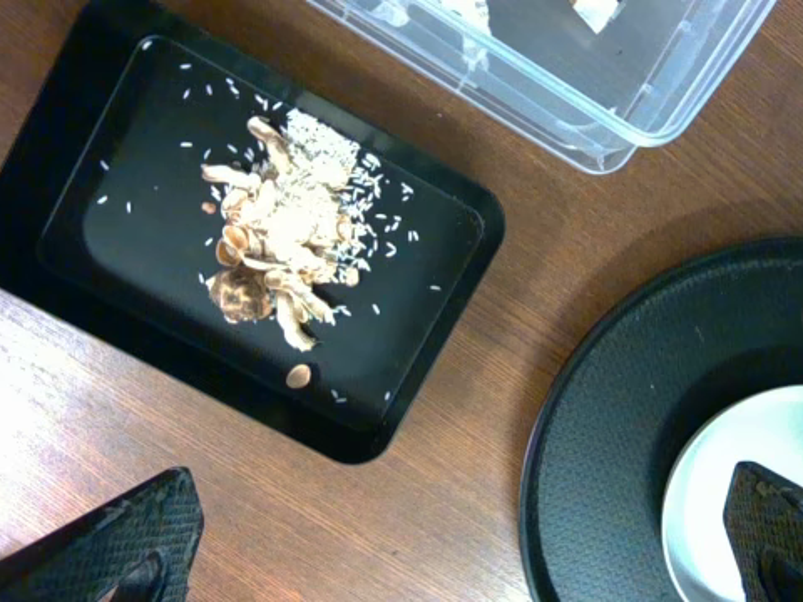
Operator: remaining gripper advance to the shallow black tray at (101, 261)? I need it in centimetres. Just the number.
Robot: 25.9
Operator: Lateral shift needed to align the end effector with the shallow black tray at (101, 261)? I need it in centimetres.
Robot: 24.2 to the left
